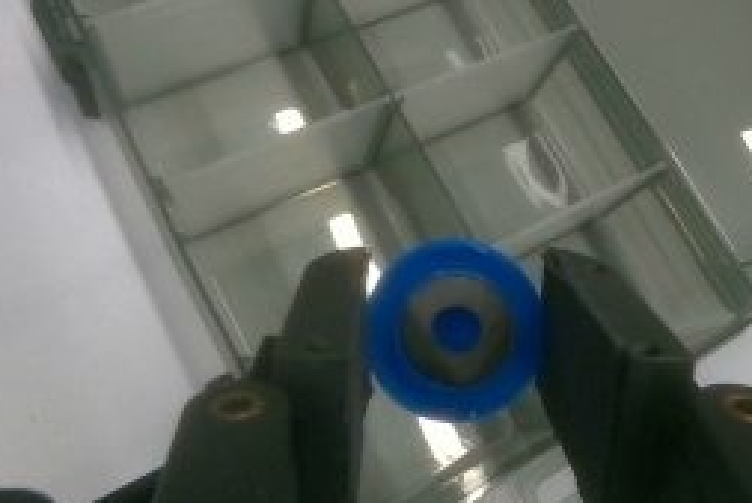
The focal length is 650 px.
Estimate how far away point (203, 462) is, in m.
0.057
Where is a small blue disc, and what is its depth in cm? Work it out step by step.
Position in the image: (453, 260)
Edges: (454, 239), (454, 418)
Apparent size = 418 − 239 = 179 px
Actual size ≈ 2.5 cm
Distance = focal length × actual size ÷ apparent size = 650 × 2.5 ÷ 179 = 9.1 cm
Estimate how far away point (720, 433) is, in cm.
6.2
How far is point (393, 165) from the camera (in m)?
0.193
